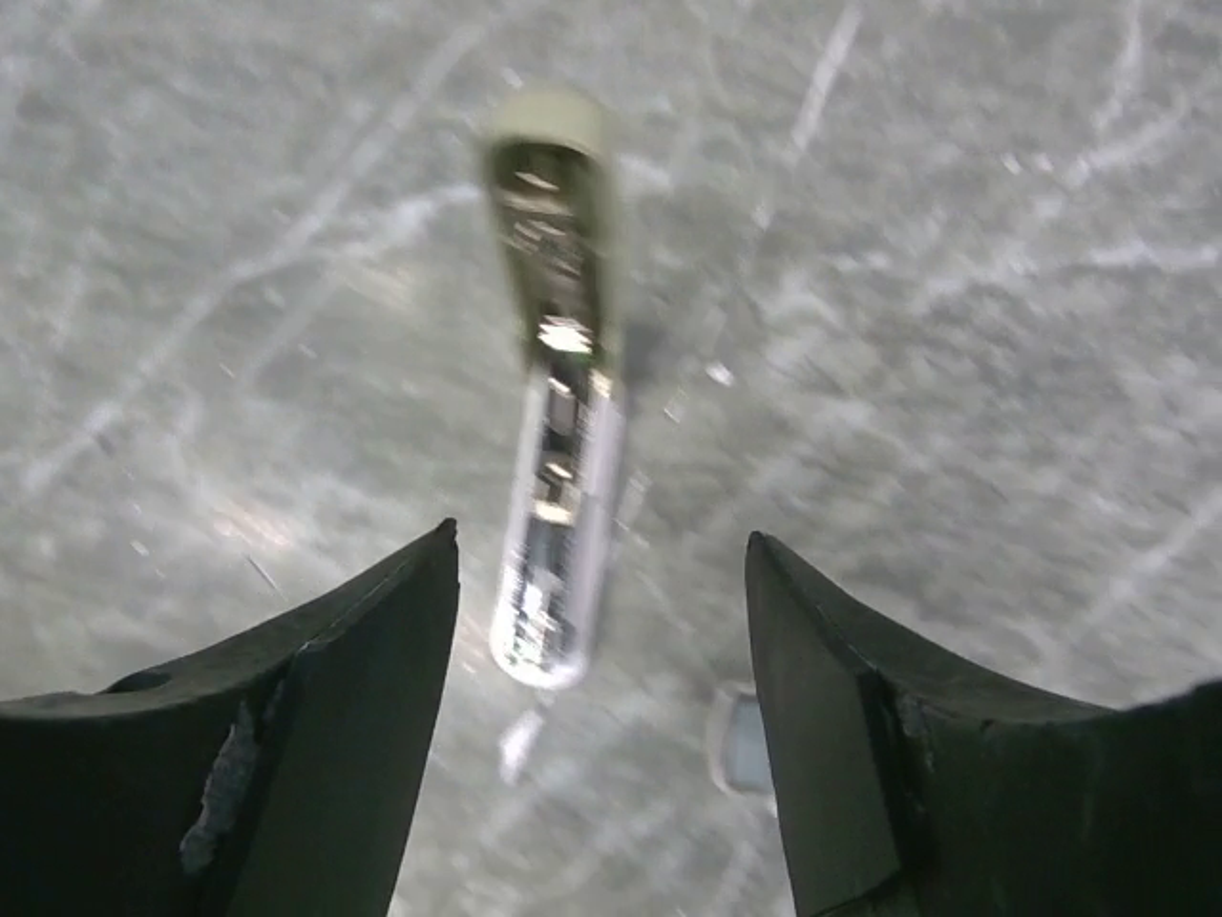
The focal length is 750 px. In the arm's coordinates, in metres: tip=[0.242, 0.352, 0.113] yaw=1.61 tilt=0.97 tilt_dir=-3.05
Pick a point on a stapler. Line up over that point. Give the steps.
Stapler: at (552, 478)
Going straight down, the gripper lands at: (638, 537)
Offset right in the picture ≈ -0.023 m
Offset up in the picture ≈ 0.018 m
Picture right, in the arm's axes = (cos(yaw), sin(yaw)) = (cos(1.61), sin(1.61)) = (-0.039, 0.999)
Picture up, in the arm's axes = (-sin(yaw), cos(yaw)) = (-0.999, -0.039)
Move = offset right * picture right + offset up * picture up = -0.023 * (-0.039, 0.999) + 0.018 * (-0.999, -0.039) = (-0.017, -0.024) m
New position = tip + move = (0.242, 0.352) + (-0.017, -0.024) = (0.225, 0.328) m
Distance to move = sqrt((-0.017)^2 + (-0.024)^2) = 0.029 m
Lined up before the move (within 0.02 m)? 0.029 >= 0.02, so no
